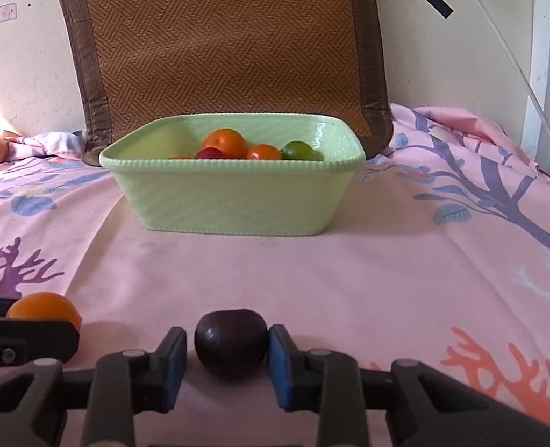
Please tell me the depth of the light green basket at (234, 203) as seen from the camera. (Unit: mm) 242mm
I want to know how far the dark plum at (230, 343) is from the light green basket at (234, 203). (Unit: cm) 11.8cm
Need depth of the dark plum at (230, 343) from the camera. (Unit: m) 0.138m
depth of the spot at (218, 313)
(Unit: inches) 5.7in
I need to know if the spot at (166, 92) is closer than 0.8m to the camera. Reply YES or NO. YES
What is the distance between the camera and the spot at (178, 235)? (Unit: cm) 25.7cm
